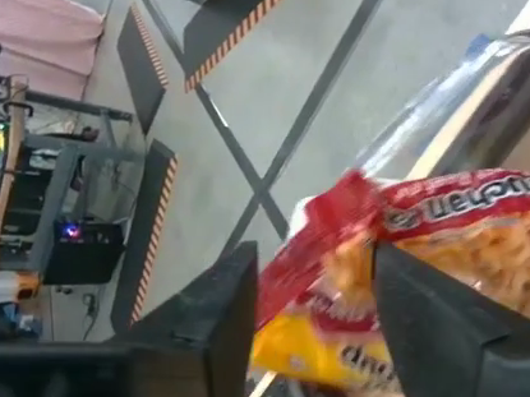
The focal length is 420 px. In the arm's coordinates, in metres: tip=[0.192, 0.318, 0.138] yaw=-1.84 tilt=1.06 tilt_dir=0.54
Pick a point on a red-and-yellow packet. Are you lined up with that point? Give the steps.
Red-and-yellow packet: pixel (479, 247)
Going straight down, the gripper lands at: (351, 261)
Gap right in the image ≈ 0.019 m
Gap up in the image ≈ 0.005 m
Image right, in the arm's axes = (cos(yaw), sin(yaw)) = (cos(-1.84), sin(-1.84)) = (-0.266, -0.964)
Image up, in the arm's axes = (-sin(yaw), cos(yaw)) = (0.964, -0.266)
Move = gap right * image right + gap up * image up = 0.019 * (-0.266, -0.964) + 0.005 * (0.964, -0.266) = (0.000, -0.020) m
New position = tip + move = (0.192, 0.318) + (0.000, -0.020) = (0.192, 0.298) m
Distance to move = sqrt(0.000^2 + (-0.020)^2) = 0.02000 m
Lined up (within 0.02 m)? 0.02000 >= 0.02, so no
